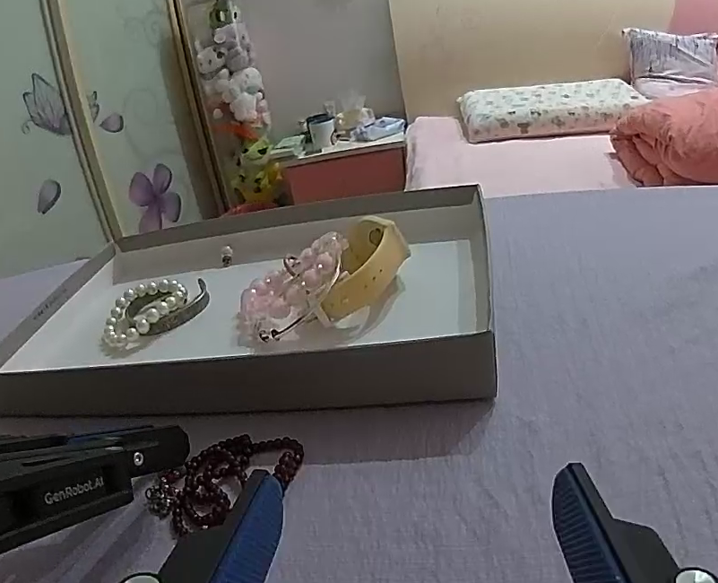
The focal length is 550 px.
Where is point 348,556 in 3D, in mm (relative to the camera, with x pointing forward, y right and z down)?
(181, -5, 94)

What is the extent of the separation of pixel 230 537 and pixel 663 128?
124.6 centimetres

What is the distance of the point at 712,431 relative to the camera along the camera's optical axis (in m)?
0.19

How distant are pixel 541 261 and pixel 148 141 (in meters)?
1.86

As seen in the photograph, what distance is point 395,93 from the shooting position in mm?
2201

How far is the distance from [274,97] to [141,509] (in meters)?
2.26

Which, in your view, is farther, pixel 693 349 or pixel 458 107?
pixel 458 107

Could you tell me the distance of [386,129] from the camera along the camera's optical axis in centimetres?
204.2

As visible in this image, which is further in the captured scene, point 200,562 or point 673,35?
point 673,35

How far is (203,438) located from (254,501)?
0.549 ft

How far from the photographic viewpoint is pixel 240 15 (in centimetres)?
210.4

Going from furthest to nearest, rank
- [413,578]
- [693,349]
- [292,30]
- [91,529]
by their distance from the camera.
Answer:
[292,30] → [693,349] → [91,529] → [413,578]

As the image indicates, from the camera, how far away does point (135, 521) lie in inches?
8.44

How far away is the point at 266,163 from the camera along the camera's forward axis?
85.62 inches

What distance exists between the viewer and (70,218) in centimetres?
145.6

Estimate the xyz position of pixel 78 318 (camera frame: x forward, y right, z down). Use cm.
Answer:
(41.4, -23.2, 1.8)

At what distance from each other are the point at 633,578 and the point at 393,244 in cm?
27.2

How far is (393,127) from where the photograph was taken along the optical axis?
206.0 centimetres

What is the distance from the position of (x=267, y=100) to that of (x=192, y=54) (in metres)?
0.40

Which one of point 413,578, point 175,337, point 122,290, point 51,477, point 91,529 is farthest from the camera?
point 122,290

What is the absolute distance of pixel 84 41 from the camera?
4.891 ft

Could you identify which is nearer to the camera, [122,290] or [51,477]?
[51,477]

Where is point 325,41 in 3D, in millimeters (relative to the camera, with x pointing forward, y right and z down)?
(2135, -157, -1036)
